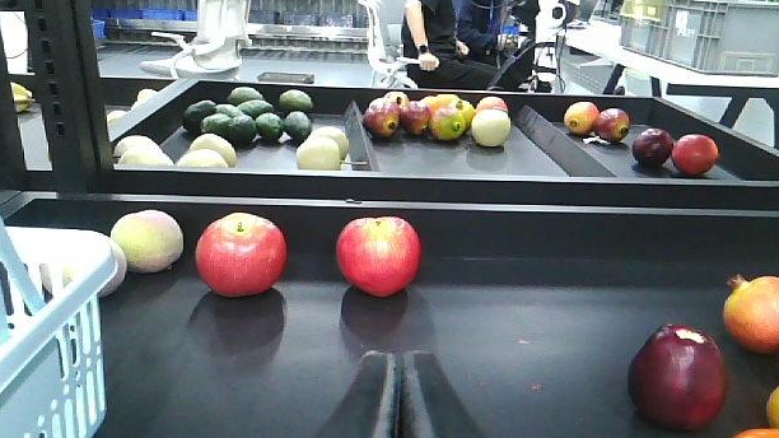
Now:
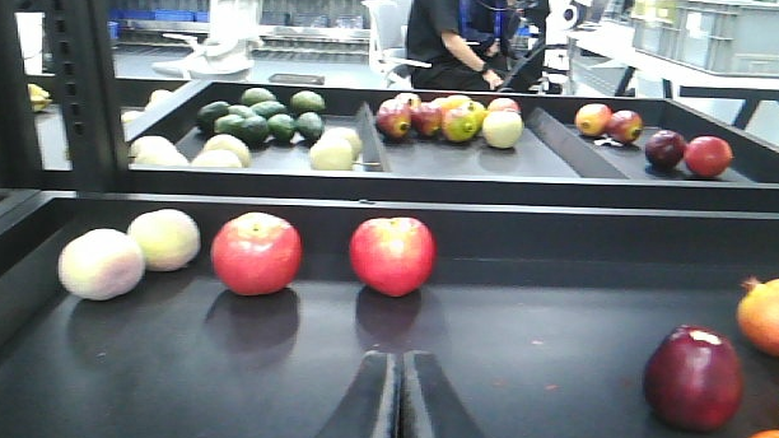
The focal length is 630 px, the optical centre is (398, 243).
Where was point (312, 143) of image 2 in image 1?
[300, 142]
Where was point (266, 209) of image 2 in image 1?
[251, 209]
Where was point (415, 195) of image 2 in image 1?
[403, 194]
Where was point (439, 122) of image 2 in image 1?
[428, 121]
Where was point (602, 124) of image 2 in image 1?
[590, 122]
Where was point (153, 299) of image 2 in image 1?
[136, 301]
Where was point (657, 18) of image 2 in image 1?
[645, 16]
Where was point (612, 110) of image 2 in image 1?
[600, 108]
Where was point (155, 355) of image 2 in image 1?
[137, 358]
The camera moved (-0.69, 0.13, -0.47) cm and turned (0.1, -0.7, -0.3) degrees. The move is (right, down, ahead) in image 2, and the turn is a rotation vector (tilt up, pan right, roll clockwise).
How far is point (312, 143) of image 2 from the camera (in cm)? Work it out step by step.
Match in image 1: (300, 142)
Lens distortion: small
Without the rotation = (300, 142) rotated by (-0.1, 0.7, 0.3) degrees = (308, 143)
Disparity in x = 308 − 312 = -4 px, too small to triangulate
Estimated depth ≈ 135.3 cm
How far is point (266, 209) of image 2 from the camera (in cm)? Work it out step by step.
Match in image 1: (251, 209)
Lens distortion: small
Without the rotation = (251, 209) rotated by (-0.1, 0.7, 0.3) degrees = (259, 209)
Disparity in x = 259 − 266 = -7 px, too small to triangulate
Estimated depth ≈ 81.6 cm
